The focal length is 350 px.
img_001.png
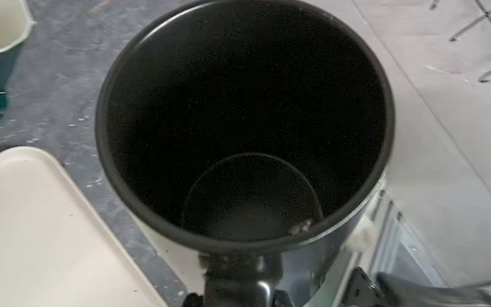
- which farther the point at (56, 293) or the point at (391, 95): point at (56, 293)
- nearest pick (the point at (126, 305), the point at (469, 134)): point at (126, 305)
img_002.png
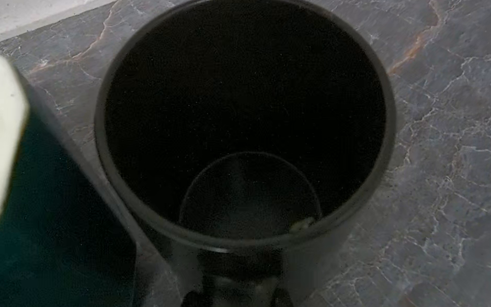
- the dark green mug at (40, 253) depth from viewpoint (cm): 8.2
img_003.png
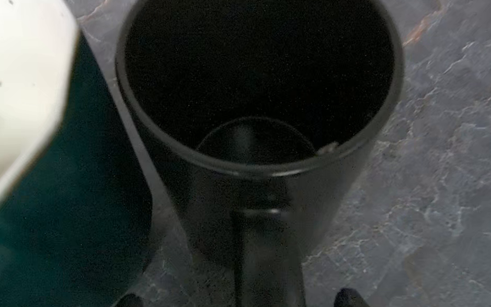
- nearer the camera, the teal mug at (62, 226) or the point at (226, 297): teal mug at (62, 226)
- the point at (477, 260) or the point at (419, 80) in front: point at (477, 260)
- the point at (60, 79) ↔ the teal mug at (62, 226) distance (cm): 3.1
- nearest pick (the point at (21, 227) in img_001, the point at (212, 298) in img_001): point at (212, 298) in img_001
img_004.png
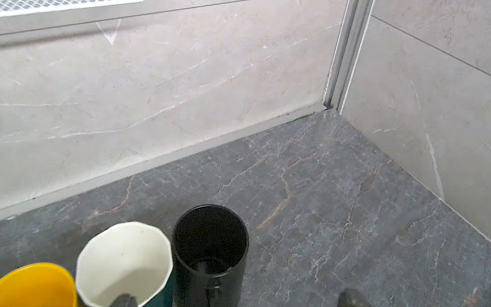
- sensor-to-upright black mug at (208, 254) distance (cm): 45.3
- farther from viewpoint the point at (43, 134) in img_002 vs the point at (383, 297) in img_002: point at (383, 297) in img_002
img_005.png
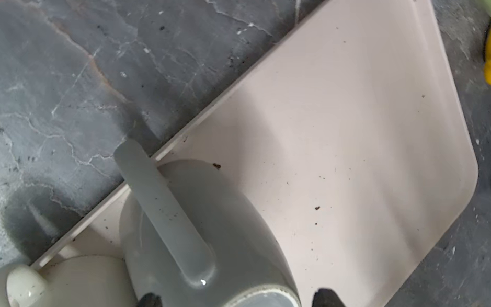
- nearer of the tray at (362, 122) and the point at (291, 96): point at (291, 96)
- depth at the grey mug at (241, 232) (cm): 16.9
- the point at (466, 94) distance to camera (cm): 35.6
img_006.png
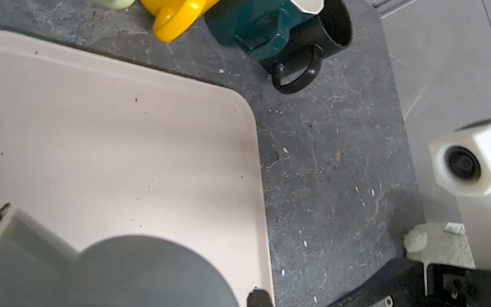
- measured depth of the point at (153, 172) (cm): 30.4
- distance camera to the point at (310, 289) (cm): 41.9
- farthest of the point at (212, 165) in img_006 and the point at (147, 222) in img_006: point at (212, 165) in img_006
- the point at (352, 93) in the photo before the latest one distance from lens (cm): 27.9
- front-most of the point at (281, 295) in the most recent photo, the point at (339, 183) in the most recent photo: point at (281, 295) in the most recent photo
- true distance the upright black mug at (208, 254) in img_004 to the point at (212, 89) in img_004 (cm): 25.5
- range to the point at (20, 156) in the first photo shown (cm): 35.6
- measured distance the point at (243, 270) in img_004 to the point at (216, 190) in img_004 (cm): 18.8
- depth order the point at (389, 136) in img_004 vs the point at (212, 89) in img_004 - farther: point at (389, 136) in img_004
